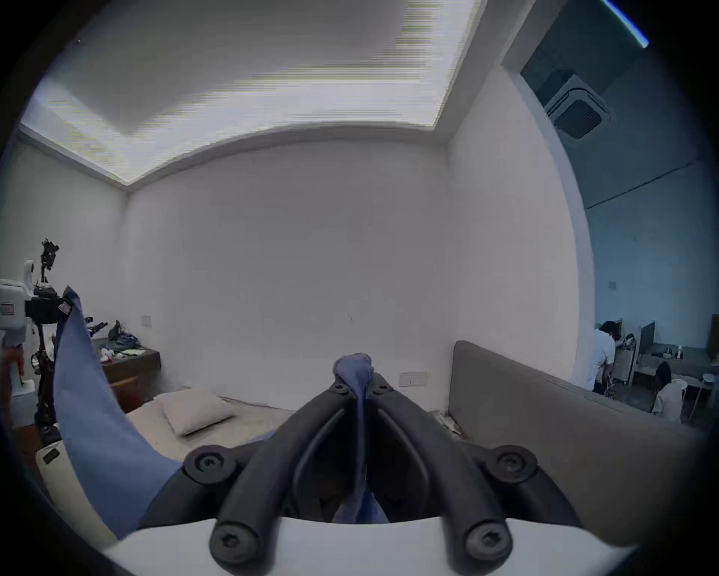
Guess how far the spot at x=269, y=408 is from the lens.
Answer:
1.17 m
0.7 m — is the spot at x=210, y=328 closer than that to the camera? Write 1 for yes and 0 for no.
Answer:
0
Distance between the spot at x=296, y=177 and the spot at x=179, y=227 please
Answer:
1.03 m
The spot at x=392, y=279 is how far from the camera?
Answer:
1.22 m
I'm wondering how far the spot at x=224, y=273 is from the spot at x=317, y=192.
Answer:
0.81 m
Tell me how far it is between the spot at x=269, y=408 and the spot at x=210, y=328.
Answer:
0.67 m
Looking at this photo, what's the depth of the spot at x=317, y=192?
Answer:
1.25 m
